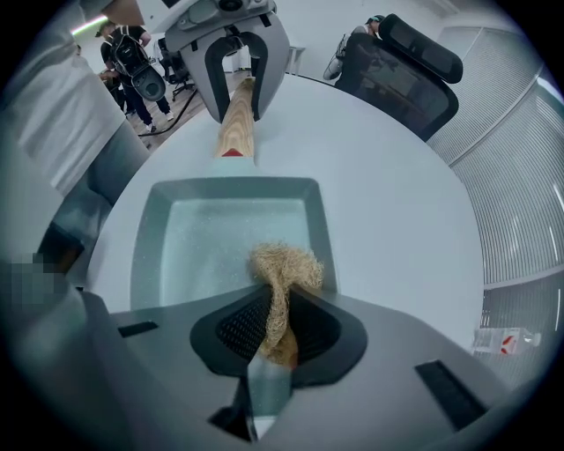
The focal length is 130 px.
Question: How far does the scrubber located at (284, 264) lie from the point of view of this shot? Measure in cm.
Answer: 11.0

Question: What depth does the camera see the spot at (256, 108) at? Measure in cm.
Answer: 11.6

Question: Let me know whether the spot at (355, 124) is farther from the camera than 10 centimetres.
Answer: yes

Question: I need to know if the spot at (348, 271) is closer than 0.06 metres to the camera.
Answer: no

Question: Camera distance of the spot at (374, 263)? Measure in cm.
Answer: 13.1

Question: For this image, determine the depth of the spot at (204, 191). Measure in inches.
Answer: 4.6

